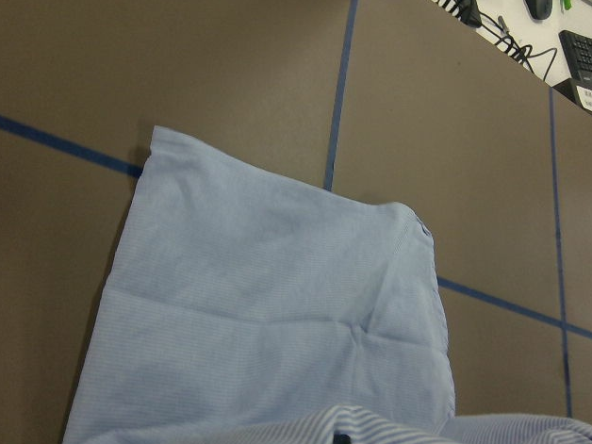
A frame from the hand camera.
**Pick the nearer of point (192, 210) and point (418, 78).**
point (192, 210)

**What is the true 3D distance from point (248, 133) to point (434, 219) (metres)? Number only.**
0.244

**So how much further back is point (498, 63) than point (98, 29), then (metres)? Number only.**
0.301

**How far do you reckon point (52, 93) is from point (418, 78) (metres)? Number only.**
0.422

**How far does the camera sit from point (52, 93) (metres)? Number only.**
0.339

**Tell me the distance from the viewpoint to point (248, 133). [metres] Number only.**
0.418

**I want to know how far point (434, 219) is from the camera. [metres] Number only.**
0.517

